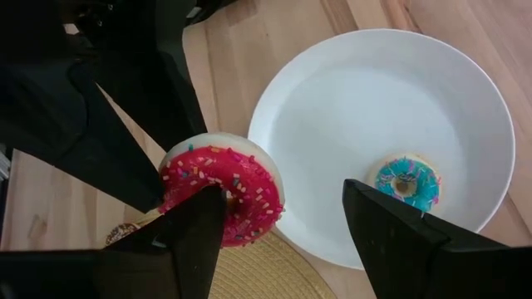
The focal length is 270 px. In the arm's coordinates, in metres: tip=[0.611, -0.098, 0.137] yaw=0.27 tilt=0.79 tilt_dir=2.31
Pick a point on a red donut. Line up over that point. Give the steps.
Red donut: pixel (217, 158)
Where the gripper would land: (290, 194)
Error right in the image ≈ -0.016 m
Error up in the image ≈ 0.009 m
Image right, in the arm's axes = (cos(yaw), sin(yaw)) = (cos(0.27), sin(0.27)) = (0.964, 0.267)
Image up, in the arm's axes = (-sin(yaw), cos(yaw)) = (-0.267, 0.964)
Move = error right × image right + error up × image up = -0.016 × (0.964, 0.267) + 0.009 × (-0.267, 0.964) = (-0.018, 0.004) m
Goal = tip + move = (0.611, -0.098) + (-0.018, 0.004) = (0.593, -0.094) m
Length of the move = √((-0.018)² + 0.004²) = 0.018 m
Already lined up (within 0.02 m)? 0.018 < 0.02, so yes
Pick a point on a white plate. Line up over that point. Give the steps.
White plate: pixel (381, 94)
Where the gripper would land: (290, 194)
Error right in the image ≈ 0.041 m
Error up in the image ≈ 0.104 m
Image right, in the arm's axes = (cos(yaw), sin(yaw)) = (cos(0.27), sin(0.27)) = (0.964, 0.267)
Image up, in the arm's axes = (-sin(yaw), cos(yaw)) = (-0.267, 0.964)
Move = error right × image right + error up × image up = 0.041 × (0.964, 0.267) + 0.104 × (-0.267, 0.964) = (0.012, 0.111) m
Goal = tip + move = (0.611, -0.098) + (0.012, 0.111) = (0.623, 0.013) m
Length of the move = √(0.012² + 0.111²) = 0.112 m
Already lined up (within 0.02 m)? 0.112 ≥ 0.02, so no
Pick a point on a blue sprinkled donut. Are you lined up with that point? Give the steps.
Blue sprinkled donut: pixel (403, 177)
Where the gripper would land: (290, 194)
Error right in the image ≈ 0.048 m
Error up in the image ≈ 0.026 m
Image right, in the arm's axes = (cos(yaw), sin(yaw)) = (cos(0.27), sin(0.27)) = (0.964, 0.267)
Image up, in the arm's axes = (-sin(yaw), cos(yaw)) = (-0.267, 0.964)
Move = error right × image right + error up × image up = 0.048 × (0.964, 0.267) + 0.026 × (-0.267, 0.964) = (0.039, 0.038) m
Goal = tip + move = (0.611, -0.098) + (0.039, 0.038) = (0.650, -0.060) m
Length of the move = √(0.039² + 0.038²) = 0.054 m
Lined up (within 0.02 m)? 0.054 ≥ 0.02, so no
